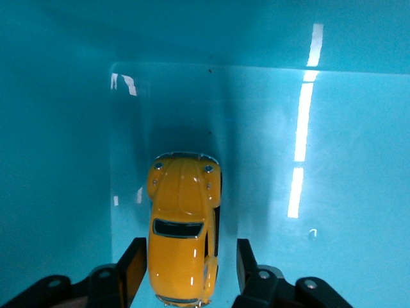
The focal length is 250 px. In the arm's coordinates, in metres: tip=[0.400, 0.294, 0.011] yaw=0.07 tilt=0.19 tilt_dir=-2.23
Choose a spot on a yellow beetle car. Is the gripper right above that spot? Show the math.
Yellow beetle car: at (184, 231)
Going straight down, the gripper lands at: (191, 250)
Error right in the image ≈ 0.003 m
Error up in the image ≈ 0.033 m
Image right, in the arm's axes = (cos(yaw), sin(yaw)) = (cos(0.07), sin(0.07)) = (0.998, 0.070)
Image up, in the arm's axes = (-sin(yaw), cos(yaw)) = (-0.070, 0.998)
Move = error right × image right + error up × image up = 0.003 × (0.998, 0.070) + 0.033 × (-0.070, 0.998) = (0.001, 0.033) m
New position = tip + move = (0.400, 0.294) + (0.001, 0.033) = (0.401, 0.327) m
Length of the move = √(0.001² + 0.033²) = 0.033 m
Lined up (within 0.02 m)? 0.033 ≥ 0.02, so no
